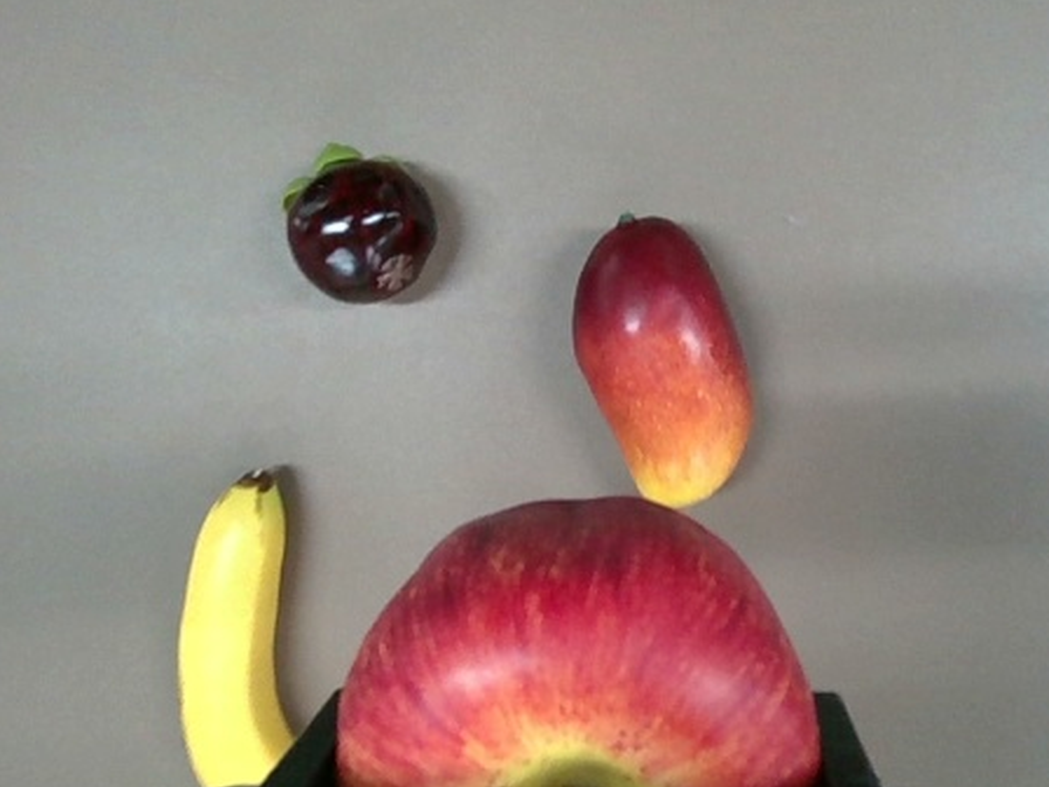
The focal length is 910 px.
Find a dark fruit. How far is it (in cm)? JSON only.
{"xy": [361, 221], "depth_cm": 36.0}
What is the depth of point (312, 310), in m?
0.41
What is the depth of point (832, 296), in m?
0.41
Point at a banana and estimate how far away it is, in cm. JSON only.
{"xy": [237, 729], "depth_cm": 40.6}
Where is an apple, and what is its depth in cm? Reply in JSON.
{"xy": [579, 748], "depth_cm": 11.3}
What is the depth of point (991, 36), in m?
0.40
